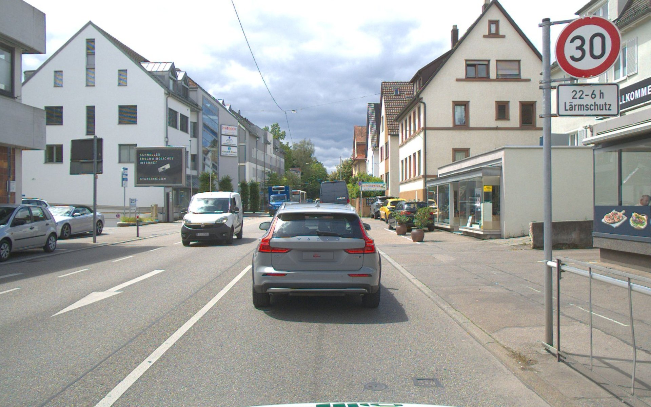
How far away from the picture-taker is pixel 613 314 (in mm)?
7045

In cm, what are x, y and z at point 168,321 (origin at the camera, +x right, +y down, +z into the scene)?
(-208, 148, 700)

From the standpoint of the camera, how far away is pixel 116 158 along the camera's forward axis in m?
47.8

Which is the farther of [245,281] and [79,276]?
[79,276]

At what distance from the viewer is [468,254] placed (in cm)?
1525

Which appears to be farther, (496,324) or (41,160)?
(41,160)

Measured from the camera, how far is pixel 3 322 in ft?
23.0

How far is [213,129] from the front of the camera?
191ft

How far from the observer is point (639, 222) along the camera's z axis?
37.0ft

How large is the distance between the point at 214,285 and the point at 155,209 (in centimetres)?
3201

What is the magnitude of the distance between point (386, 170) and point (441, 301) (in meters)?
45.6

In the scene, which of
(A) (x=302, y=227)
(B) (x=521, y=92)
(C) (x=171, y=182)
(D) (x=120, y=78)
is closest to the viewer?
(A) (x=302, y=227)

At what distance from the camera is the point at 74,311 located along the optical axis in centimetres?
771

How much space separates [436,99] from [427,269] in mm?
24224

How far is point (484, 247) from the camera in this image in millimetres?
16877

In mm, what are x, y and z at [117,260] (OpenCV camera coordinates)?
(-5677, 1543, 14550)

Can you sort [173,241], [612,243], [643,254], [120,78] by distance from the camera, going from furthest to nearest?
[120,78], [173,241], [612,243], [643,254]

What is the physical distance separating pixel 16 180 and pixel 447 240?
16.3 m

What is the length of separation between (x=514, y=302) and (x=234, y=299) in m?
4.29

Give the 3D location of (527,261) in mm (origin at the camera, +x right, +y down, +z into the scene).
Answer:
(4785, 1420, 13353)

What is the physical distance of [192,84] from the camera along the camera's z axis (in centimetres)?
5802

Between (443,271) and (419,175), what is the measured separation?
2437 centimetres

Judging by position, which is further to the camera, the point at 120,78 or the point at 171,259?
the point at 120,78
